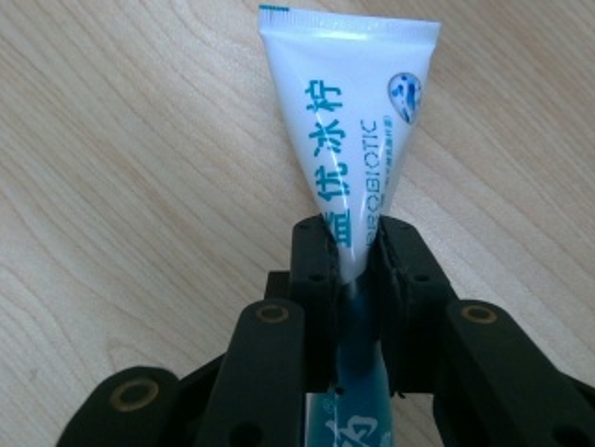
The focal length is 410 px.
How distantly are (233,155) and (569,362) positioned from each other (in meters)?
0.125

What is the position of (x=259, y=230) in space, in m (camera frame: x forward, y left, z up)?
(0.128, 0.012, -0.002)

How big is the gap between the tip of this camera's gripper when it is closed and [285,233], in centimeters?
2.4

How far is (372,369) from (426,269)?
27 mm

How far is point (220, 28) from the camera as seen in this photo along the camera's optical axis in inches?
5.10

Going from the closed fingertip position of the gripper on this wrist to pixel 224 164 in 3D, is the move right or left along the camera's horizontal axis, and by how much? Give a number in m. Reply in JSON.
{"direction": "left", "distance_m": 0.037}

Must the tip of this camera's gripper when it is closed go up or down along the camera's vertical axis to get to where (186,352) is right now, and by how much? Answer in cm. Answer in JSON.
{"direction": "down", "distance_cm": 3.4}

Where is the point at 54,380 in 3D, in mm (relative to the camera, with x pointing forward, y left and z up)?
(130, 76, -49)

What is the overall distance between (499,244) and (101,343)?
0.424 ft

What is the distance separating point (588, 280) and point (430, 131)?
0.069 metres

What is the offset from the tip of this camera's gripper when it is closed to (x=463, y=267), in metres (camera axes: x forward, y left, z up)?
(0.013, -0.039, -0.007)

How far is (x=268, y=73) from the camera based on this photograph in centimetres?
12.9

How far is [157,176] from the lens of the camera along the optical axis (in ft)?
0.425

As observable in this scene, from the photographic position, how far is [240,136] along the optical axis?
129 millimetres

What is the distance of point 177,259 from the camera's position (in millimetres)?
129

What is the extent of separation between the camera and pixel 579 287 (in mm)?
124

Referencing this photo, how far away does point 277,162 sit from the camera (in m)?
0.128

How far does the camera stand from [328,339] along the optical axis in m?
0.078

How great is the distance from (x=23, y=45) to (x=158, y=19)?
44 mm

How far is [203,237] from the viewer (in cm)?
12.8

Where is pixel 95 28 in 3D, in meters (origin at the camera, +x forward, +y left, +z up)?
(0.131, 0.064, 0.062)

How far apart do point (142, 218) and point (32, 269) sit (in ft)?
0.125
